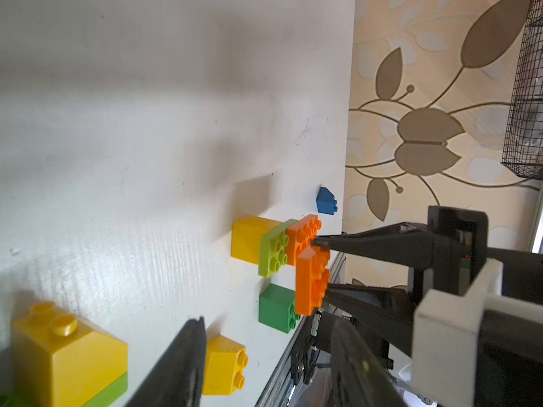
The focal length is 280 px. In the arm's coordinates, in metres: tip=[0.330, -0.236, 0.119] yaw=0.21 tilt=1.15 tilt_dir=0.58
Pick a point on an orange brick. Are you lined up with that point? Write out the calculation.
Orange brick: pixel (301, 232)
Where the gripper would land if it went straight down: (87, 273)
Error right in the image ≈ 0.149 m
Error up in the image ≈ -0.016 m, ignoring height (the point only appears above the landing spot because of the viewpoint)
Image right, in the arm's axes = (cos(yaw), sin(yaw)) = (cos(0.21), sin(0.21)) = (0.978, 0.208)
Image up, in the arm's axes = (-sin(yaw), cos(yaw)) = (-0.208, 0.978)
Move = error right · image right + error up · image up = 0.149 · (0.978, 0.208) + (-0.016) · (-0.208, 0.978) = (0.149, 0.015) m
Target = tip + move = (0.330, -0.236) + (0.149, 0.015) = (0.479, -0.221) m
Distance to move = √(0.149² + 0.015²) = 0.150 m
Lined up (within 0.02 m)? 0.150 ≥ 0.02, so no
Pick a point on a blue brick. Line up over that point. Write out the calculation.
Blue brick: pixel (326, 202)
Where the gripper would land if it went straight down: (87, 273)
Error right in the image ≈ 0.382 m
Error up in the image ≈ -0.040 m, ignoring height (the point only appears above the landing spot because of the viewpoint)
Image right, in the arm's axes = (cos(yaw), sin(yaw)) = (cos(0.21), sin(0.21)) = (0.978, 0.208)
Image up, in the arm's axes = (-sin(yaw), cos(yaw)) = (-0.208, 0.978)
Move = error right · image right + error up · image up = 0.382 · (0.978, 0.208) + (-0.040) · (-0.208, 0.978) = (0.382, 0.040) m
Target = tip + move = (0.330, -0.236) + (0.382, 0.040) = (0.712, -0.196) m
Distance to move = √(0.382² + 0.040²) = 0.384 m
Lined up to begin with (within 0.02 m)? 0.384 ≥ 0.02, so no
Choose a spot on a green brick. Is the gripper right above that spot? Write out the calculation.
Green brick: pixel (276, 299)
Where the gripper would land if it went straight down: (87, 273)
Error right in the image ≈ 0.191 m
Error up in the image ≈ -0.108 m
Image right, in the arm's axes = (cos(yaw), sin(yaw)) = (cos(0.21), sin(0.21)) = (0.978, 0.208)
Image up, in the arm's axes = (-sin(yaw), cos(yaw)) = (-0.208, 0.978)
Move = error right · image right + error up · image up = 0.191 · (0.978, 0.208) + (-0.108) · (-0.208, 0.978) = (0.209, -0.066) m
Target = tip + move = (0.330, -0.236) + (0.209, -0.066) = (0.539, -0.302) m
Distance to move = √(0.209² + (-0.066)²) = 0.219 m
Lined up (within 0.02 m)? 0.219 ≥ 0.02, so no
